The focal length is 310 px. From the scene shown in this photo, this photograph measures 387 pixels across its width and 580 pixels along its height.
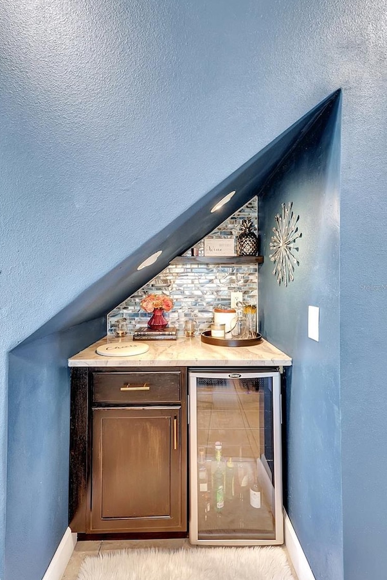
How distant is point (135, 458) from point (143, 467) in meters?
0.07

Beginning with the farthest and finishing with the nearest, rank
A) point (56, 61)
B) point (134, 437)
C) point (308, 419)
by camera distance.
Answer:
point (134, 437), point (308, 419), point (56, 61)

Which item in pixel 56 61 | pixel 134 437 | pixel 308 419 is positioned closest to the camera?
pixel 56 61

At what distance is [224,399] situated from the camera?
1.75m

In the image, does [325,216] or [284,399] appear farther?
[284,399]

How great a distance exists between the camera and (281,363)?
1.67 metres

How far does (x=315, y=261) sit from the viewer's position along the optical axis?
135 cm

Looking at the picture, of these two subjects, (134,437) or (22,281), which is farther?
(134,437)

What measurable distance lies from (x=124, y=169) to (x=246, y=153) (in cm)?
47

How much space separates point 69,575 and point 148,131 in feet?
6.82

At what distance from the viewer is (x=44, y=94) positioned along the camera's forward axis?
3.73ft

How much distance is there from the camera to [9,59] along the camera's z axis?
112 cm

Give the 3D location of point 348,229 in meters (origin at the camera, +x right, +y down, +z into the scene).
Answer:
(0.57, -0.22, 1.15)

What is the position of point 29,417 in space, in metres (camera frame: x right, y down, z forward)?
(-0.67, 0.53, 1.29)

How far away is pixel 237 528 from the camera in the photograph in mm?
1734

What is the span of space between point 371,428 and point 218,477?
978 mm

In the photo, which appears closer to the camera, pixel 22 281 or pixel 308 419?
pixel 22 281

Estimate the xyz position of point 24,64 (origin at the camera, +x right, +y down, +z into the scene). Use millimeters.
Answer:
(-618, -822, 1127)

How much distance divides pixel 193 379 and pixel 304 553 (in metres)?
0.94

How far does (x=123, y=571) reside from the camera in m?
1.55

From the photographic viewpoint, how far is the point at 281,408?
174 cm

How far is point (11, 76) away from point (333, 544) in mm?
2116

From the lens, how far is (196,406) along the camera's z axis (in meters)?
1.73
